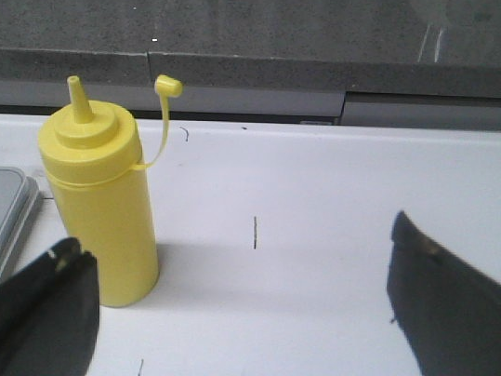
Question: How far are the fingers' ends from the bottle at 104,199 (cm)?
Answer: 19.1 cm

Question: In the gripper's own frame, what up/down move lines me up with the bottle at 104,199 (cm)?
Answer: down 6.4 cm

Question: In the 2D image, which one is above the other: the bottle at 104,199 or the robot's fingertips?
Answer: the bottle at 104,199

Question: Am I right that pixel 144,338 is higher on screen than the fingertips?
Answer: no

